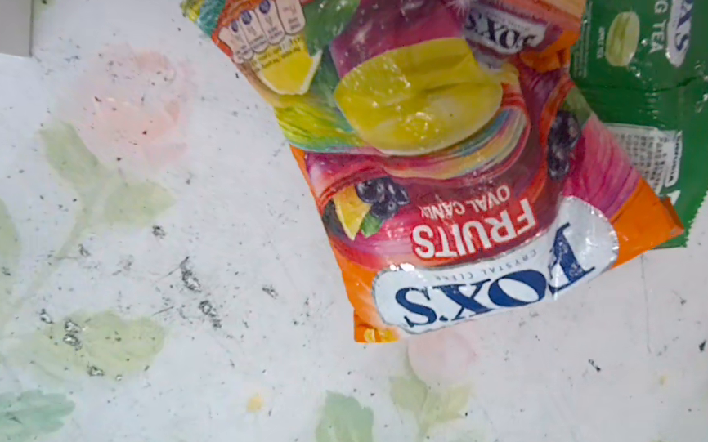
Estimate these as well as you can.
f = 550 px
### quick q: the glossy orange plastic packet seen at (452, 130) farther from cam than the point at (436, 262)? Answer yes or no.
no

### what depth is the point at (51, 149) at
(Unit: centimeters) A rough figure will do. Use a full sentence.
The estimated depth of the point at (51, 149) from the camera is 25 cm.

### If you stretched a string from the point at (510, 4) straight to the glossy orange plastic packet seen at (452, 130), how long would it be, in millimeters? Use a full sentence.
The vector from the point at (510, 4) to the glossy orange plastic packet seen at (452, 130) has a length of 38 mm.

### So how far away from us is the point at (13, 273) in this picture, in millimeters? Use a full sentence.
Looking through the camera, the point at (13, 273) is about 253 mm away.

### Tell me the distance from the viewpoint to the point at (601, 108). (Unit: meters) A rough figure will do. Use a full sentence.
From the viewpoint of this photo, the point at (601, 108) is 0.20 m away.

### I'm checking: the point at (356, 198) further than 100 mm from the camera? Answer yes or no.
yes

